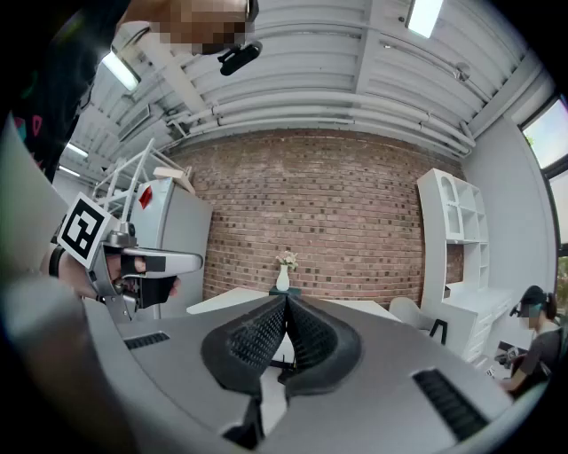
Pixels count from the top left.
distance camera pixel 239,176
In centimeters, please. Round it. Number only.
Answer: 143
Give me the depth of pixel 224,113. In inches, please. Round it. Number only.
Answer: 51
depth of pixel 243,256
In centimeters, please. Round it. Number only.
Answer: 124
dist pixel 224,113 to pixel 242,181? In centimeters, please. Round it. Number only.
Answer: 97
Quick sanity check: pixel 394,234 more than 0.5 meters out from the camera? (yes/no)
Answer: yes
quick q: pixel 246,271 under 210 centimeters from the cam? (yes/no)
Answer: yes
